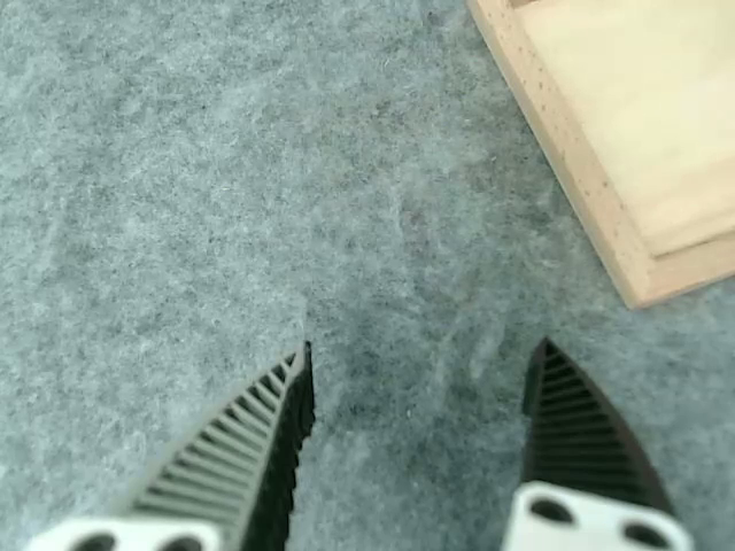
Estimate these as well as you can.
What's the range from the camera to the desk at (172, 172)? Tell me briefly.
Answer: Seen from the camera, the desk at (172, 172) lies at a depth of 17.8 cm.
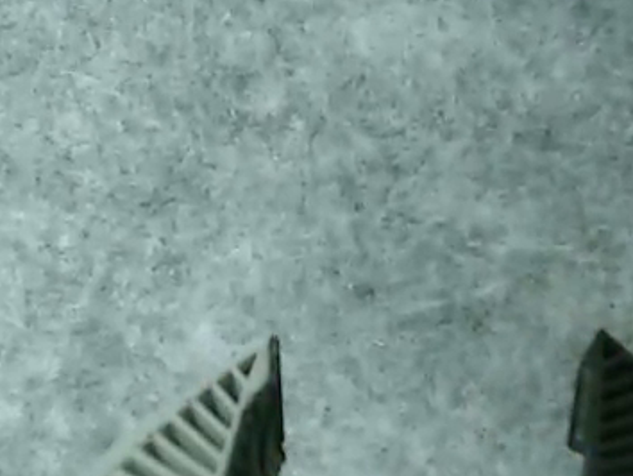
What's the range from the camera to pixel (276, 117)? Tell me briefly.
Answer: Seen from the camera, pixel (276, 117) lies at a depth of 15.4 cm.
